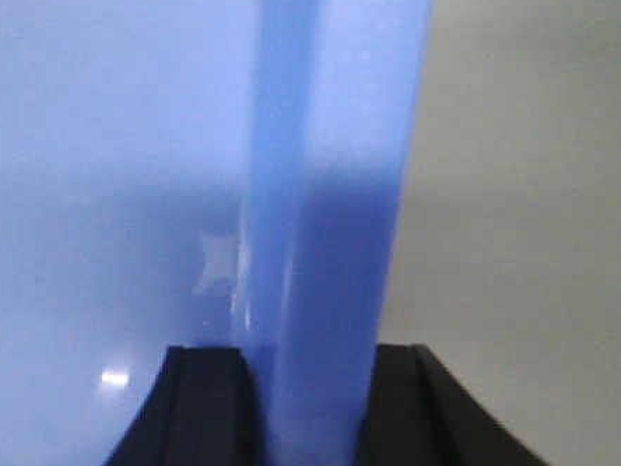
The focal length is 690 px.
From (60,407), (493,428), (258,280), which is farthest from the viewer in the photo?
(60,407)

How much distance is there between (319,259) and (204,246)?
8.2 cm

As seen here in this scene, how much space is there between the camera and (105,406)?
17.7 centimetres

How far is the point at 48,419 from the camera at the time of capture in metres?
0.175

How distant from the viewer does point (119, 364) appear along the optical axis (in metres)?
0.174

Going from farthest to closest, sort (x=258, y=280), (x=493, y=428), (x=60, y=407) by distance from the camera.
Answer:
1. (x=60, y=407)
2. (x=258, y=280)
3. (x=493, y=428)

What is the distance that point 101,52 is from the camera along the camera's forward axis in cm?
15.0

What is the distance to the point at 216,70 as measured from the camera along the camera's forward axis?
152 mm

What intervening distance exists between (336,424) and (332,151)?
0.036 meters

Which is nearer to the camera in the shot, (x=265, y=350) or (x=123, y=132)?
(x=265, y=350)

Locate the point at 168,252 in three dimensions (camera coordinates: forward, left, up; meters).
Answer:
(0.168, 0.034, -0.005)

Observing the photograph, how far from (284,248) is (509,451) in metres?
0.037

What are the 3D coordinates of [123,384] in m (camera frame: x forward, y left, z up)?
(0.175, 0.047, -0.038)

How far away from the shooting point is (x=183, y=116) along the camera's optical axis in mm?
155

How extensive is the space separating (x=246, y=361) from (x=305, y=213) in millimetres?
30

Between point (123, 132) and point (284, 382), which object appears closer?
point (284, 382)

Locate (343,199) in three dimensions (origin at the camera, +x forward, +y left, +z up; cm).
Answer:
(8.7, -0.4, 0.4)

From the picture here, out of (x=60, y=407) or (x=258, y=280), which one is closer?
(x=258, y=280)

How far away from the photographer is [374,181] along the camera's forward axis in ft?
0.282

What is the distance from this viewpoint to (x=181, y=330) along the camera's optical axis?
173 mm

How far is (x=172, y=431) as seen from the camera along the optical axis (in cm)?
8.8

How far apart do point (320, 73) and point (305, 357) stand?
0.037m
